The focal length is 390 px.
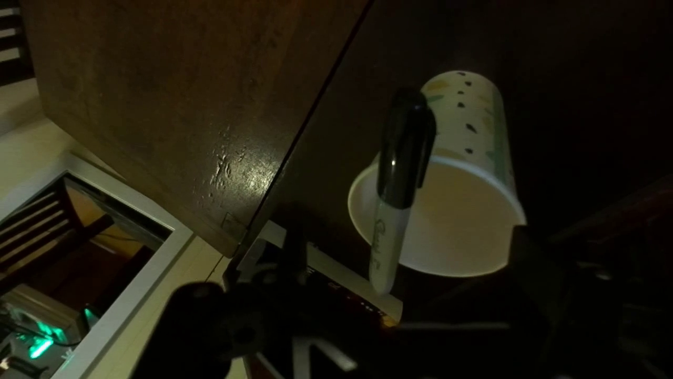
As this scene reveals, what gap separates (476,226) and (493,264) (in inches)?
0.88

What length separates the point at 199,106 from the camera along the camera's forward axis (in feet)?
1.233

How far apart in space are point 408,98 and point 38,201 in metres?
1.289

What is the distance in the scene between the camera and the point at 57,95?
48.4cm

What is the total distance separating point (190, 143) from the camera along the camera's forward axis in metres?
0.419

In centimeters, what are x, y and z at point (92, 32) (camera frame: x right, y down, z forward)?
(-24.3, -15.7, 38.0)

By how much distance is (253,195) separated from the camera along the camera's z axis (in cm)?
42.9

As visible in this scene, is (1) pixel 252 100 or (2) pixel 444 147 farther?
(1) pixel 252 100

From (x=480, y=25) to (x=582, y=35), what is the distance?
0.179ft

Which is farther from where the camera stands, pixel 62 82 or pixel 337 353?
pixel 62 82

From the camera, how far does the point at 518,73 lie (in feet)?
0.790

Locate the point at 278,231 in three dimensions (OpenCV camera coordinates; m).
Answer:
(-0.069, 0.045, 0.436)

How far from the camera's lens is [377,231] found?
0.189 metres

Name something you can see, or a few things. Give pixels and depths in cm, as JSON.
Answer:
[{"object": "paper cup", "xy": [467, 121], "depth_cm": 19.8}, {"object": "marker", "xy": [389, 242], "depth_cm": 18.8}]

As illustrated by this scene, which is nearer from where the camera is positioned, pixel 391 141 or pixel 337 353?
pixel 337 353

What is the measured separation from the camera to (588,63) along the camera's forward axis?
224mm

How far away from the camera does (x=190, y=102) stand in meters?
0.377

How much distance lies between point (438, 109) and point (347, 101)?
0.345ft
